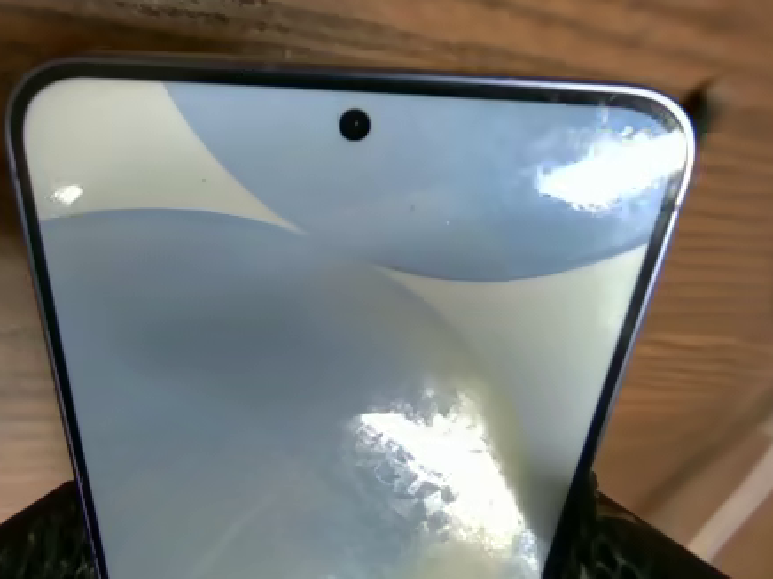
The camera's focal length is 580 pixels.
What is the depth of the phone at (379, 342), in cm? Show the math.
Real span ≈ 7.3 cm
Edges: (48, 342), (632, 342)
Span in the image = 632 − 48 = 584 px
Depth = focal length × real span / span in the image = 580 × 7.3 / 584 = 7.2 cm
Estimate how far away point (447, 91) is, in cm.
6.0
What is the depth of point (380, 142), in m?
0.06
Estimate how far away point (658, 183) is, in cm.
6.4
